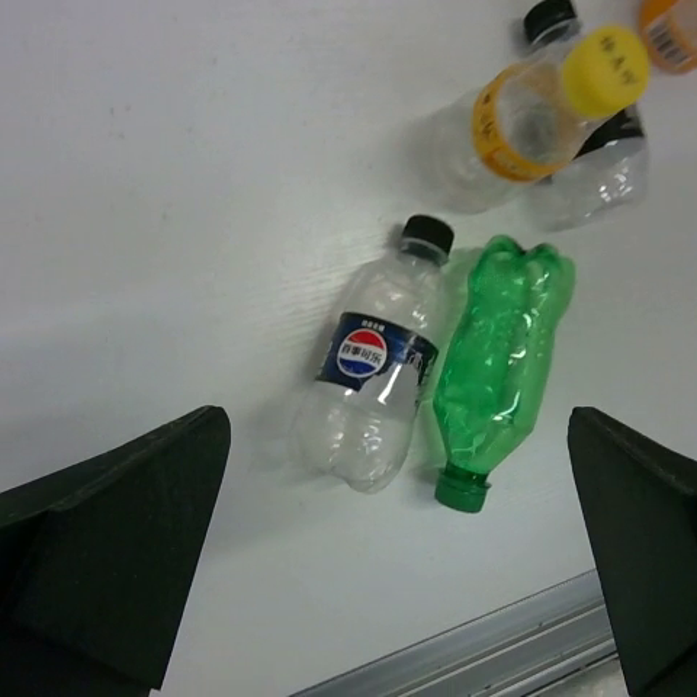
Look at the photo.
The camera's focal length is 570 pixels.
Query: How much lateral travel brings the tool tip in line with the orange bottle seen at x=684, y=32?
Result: 6.9 in right
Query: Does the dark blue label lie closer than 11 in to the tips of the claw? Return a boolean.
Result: true
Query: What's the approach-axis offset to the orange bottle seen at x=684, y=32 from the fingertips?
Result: approx. 12.0 in
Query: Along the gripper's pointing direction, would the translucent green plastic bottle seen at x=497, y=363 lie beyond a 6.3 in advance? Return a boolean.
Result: false
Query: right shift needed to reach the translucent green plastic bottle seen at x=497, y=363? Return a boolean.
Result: true
